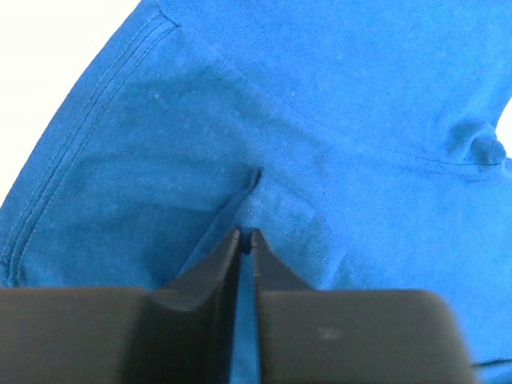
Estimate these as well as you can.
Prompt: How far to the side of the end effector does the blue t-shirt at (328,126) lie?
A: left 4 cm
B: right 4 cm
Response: B

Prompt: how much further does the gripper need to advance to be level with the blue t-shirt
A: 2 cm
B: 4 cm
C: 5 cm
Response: C

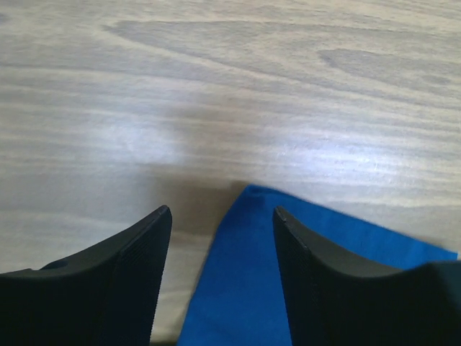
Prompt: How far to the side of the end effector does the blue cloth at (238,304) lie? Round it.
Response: right 1 cm

